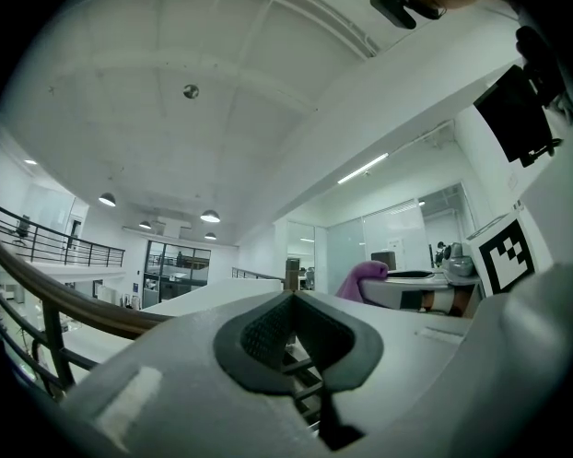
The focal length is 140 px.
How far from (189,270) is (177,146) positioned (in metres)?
5.900

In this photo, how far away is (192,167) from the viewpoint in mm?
3107

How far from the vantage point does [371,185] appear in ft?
9.118

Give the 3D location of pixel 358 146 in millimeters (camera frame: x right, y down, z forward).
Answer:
(645, -739, 1039)

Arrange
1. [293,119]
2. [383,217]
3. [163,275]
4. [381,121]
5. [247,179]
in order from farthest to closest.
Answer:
[163,275]
[247,179]
[383,217]
[293,119]
[381,121]

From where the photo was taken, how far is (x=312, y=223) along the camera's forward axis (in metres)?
3.791

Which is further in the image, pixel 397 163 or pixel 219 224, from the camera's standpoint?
pixel 219 224

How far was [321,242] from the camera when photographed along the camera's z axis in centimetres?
382.5

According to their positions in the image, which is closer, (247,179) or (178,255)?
(247,179)

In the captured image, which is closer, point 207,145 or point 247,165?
point 207,145

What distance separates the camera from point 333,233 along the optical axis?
373.8 centimetres

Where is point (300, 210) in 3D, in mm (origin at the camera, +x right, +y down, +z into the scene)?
(381, -493, 3666)

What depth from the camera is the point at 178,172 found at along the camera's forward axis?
320.5 cm

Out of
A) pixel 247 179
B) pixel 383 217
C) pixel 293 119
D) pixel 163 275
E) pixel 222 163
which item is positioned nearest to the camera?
pixel 293 119

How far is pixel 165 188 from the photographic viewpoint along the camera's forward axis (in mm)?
3761

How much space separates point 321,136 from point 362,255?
2539 mm

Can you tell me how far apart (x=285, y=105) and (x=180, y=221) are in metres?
5.505

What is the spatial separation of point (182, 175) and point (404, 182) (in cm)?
547.7

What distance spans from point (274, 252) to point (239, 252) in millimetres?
4138

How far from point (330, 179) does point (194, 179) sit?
12.839 ft

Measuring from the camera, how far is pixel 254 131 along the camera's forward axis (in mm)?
2311

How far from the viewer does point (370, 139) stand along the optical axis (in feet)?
3.043

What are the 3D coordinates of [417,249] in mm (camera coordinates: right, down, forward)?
(2266, 372, 1855)
